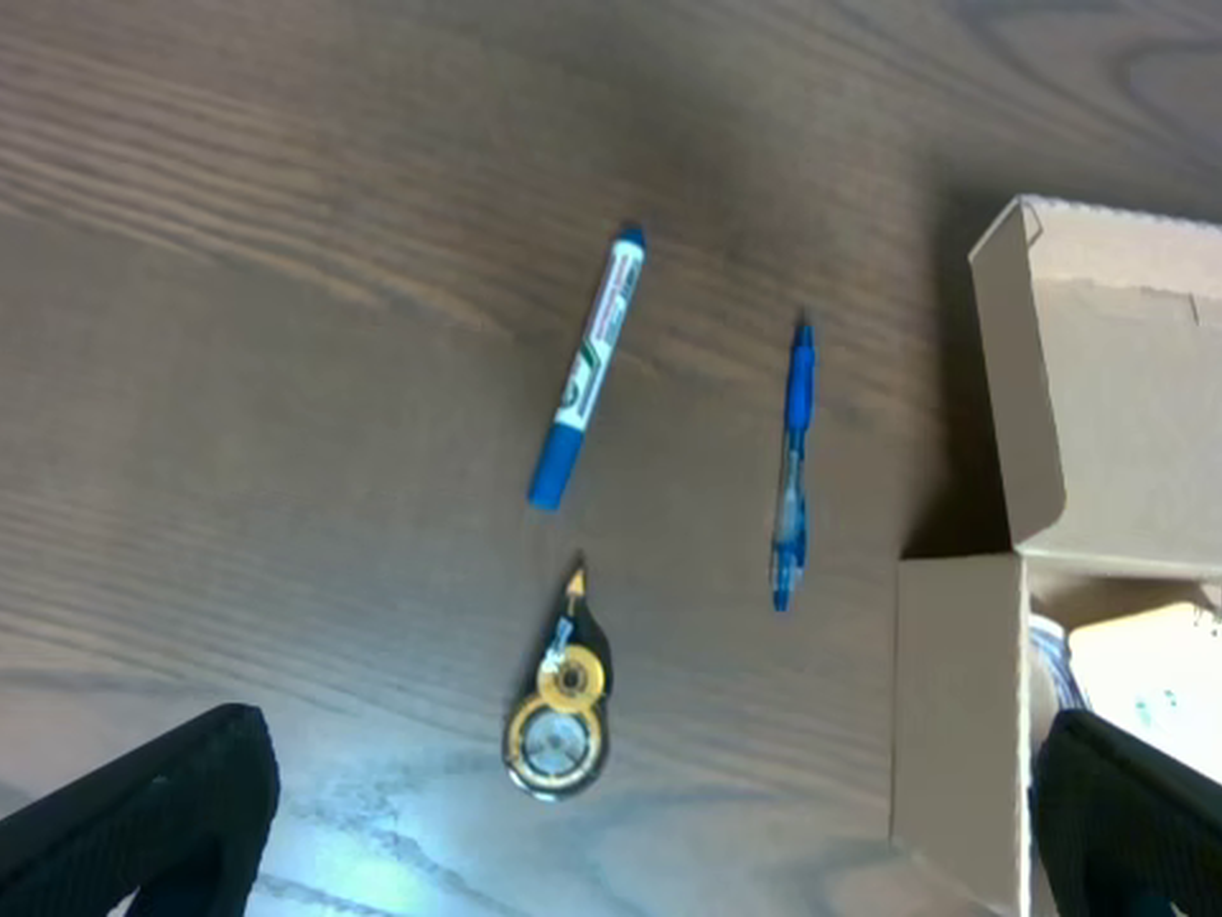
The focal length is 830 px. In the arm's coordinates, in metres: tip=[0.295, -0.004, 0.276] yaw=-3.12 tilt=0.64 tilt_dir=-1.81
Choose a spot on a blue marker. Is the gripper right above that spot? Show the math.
Blue marker: at (586, 370)
Where the gripper would land: (522, 634)
Error right in the image ≈ 0.025 m
Error up in the image ≈ 0.119 m
Image right, in the arm's axes = (cos(yaw), sin(yaw)) = (cos(-3.12), sin(-3.12)) = (-1.000, -0.022)
Image up, in the arm's axes = (-sin(yaw), cos(yaw)) = (0.022, -1.000)
Move = error right × image right + error up × image up = 0.025 × (-1.000, -0.022) + 0.119 × (0.022, -1.000) = (-0.022, -0.120) m
Goal = tip + move = (0.295, -0.004) + (-0.022, -0.120) = (0.273, -0.124) m
Length of the move = √((-0.022)² + (-0.120)²) = 0.122 m
Lined up (within 0.02 m)? 0.122 ≥ 0.02, so no
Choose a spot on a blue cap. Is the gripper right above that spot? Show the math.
Blue cap: at (558, 449)
Where the gripper would land: (522, 634)
Error right in the image ≈ 0.013 m
Error up in the image ≈ 0.083 m
Image right, in the arm's axes = (cos(yaw), sin(yaw)) = (cos(-3.12), sin(-3.12)) = (-1.000, -0.022)
Image up, in the arm's axes = (-sin(yaw), cos(yaw)) = (0.022, -1.000)
Move = error right × image right + error up × image up = 0.013 × (-1.000, -0.022) + 0.083 × (0.022, -1.000) = (-0.011, -0.083) m
Goal = tip + move = (0.295, -0.004) + (-0.011, -0.083) = (0.284, -0.087) m
Length of the move = √((-0.011)² + (-0.083)²) = 0.084 m
Lined up (within 0.02 m)? 0.084 ≥ 0.02, so no
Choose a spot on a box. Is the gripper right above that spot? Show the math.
Box: at (1220, 360)
Where the gripper would land: (522, 634)
Error right in the image ≈ 0.290 m
Error up in the image ≈ 0.121 m
Image right, in the arm's axes = (cos(yaw), sin(yaw)) = (cos(-3.12), sin(-3.12)) = (-1.000, -0.022)
Image up, in the arm's axes = (-sin(yaw), cos(yaw)) = (0.022, -1.000)
Move = error right × image right + error up × image up = 0.290 × (-1.000, -0.022) + 0.121 × (0.022, -1.000) = (-0.287, -0.127) m
Goal = tip + move = (0.295, -0.004) + (-0.287, -0.127) = (0.008, -0.131) m
Length of the move = √((-0.287)² + (-0.127)²) = 0.314 m
Lined up (within 0.02 m)? 0.314 ≥ 0.02, so no
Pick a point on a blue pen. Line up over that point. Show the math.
Blue pen: at (803, 357)
Where the gripper would land: (522, 634)
Error right in the image ≈ 0.132 m
Error up in the image ≈ 0.135 m
Image right, in the arm's axes = (cos(yaw), sin(yaw)) = (cos(-3.12), sin(-3.12)) = (-1.000, -0.022)
Image up, in the arm's axes = (-sin(yaw), cos(yaw)) = (0.022, -1.000)
Move = error right × image right + error up × image up = 0.132 × (-1.000, -0.022) + 0.135 × (0.022, -1.000) = (-0.129, -0.138) m
Goal = tip + move = (0.295, -0.004) + (-0.129, -0.138) = (0.166, -0.142) m
Length of the move = √((-0.129)² + (-0.138)²) = 0.189 m
Already lined up (within 0.02 m)? 0.189 ≥ 0.02, so no
